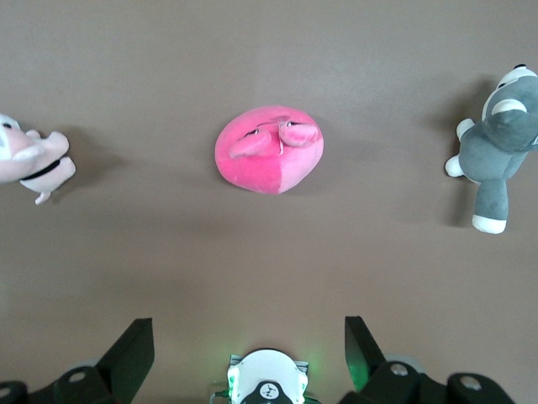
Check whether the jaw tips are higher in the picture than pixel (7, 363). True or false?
True
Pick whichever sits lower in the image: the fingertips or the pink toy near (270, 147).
The fingertips
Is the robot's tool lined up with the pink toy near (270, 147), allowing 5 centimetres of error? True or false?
False
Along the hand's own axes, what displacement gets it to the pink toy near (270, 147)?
1.3 centimetres right / 10.5 centimetres up / 34.0 centimetres forward
